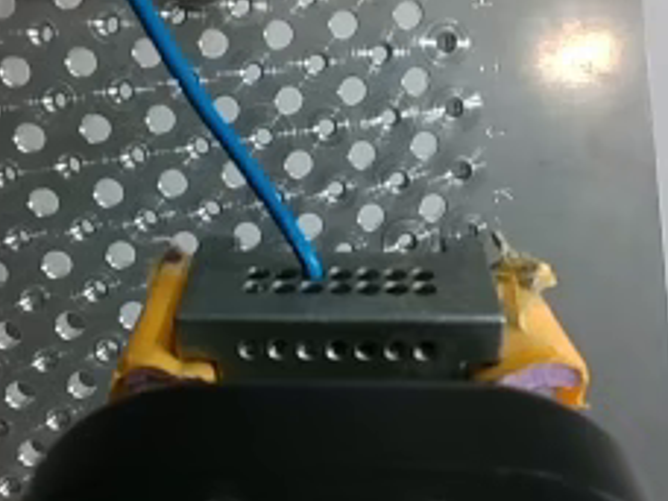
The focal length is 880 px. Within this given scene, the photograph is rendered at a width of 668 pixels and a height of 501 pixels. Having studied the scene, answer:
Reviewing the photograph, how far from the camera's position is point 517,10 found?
29.5 centimetres

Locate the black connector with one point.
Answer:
(332,317)

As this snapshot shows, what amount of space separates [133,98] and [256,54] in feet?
0.144

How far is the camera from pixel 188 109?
0.299 meters

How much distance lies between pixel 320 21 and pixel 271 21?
17 millimetres

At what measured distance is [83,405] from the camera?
0.316 meters

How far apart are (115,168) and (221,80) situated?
4.7 centimetres

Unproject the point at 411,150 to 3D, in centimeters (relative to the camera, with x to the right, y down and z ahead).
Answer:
(2.7, -3.4, 30.3)

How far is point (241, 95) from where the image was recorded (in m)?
0.298

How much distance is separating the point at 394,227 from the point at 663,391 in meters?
0.117

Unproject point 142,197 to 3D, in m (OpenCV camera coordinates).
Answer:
(-0.066, -0.018, 0.304)

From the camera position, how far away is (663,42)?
0.313 metres

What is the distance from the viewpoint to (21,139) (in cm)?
29.9

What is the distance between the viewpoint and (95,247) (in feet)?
1.007

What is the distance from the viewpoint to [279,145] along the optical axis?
0.989 ft
